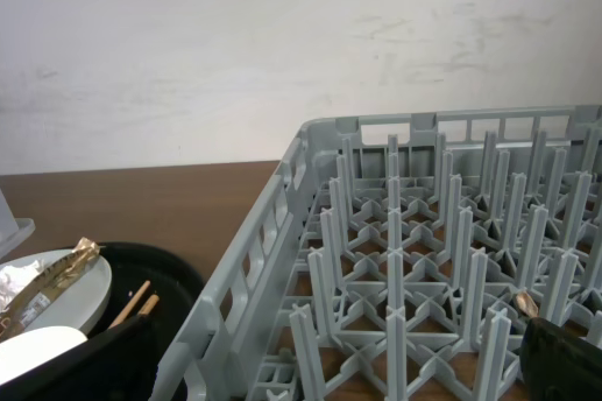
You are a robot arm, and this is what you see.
Euclidean distance to the brown wrapper at <57, 278> from fingertips: 39.9 centimeters
